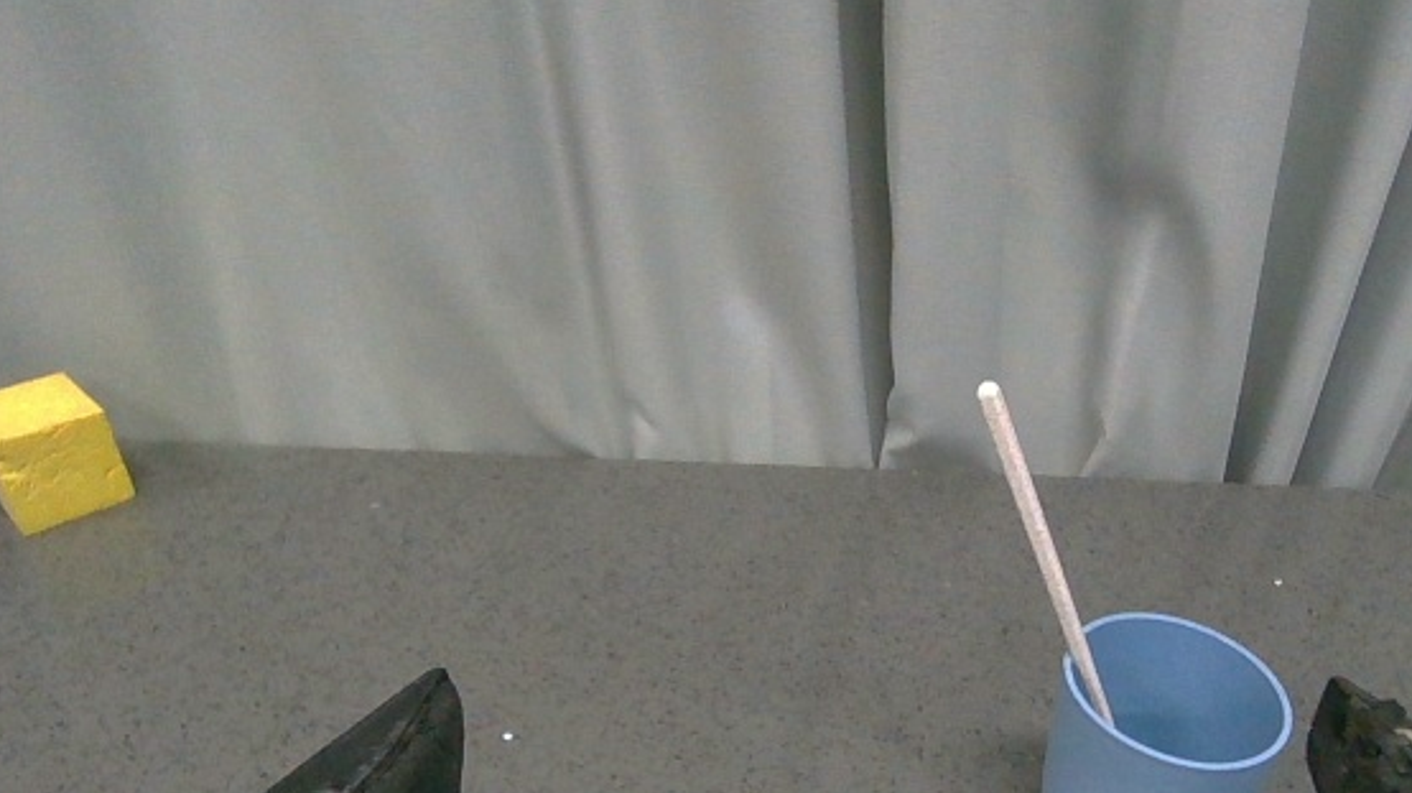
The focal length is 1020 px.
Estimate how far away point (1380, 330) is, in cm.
64.3
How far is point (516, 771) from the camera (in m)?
0.445
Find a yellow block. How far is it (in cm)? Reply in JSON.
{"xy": [49, 450], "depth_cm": 56.1}
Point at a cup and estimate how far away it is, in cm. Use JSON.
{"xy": [1160, 761], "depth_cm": 32.4}
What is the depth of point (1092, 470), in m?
0.693
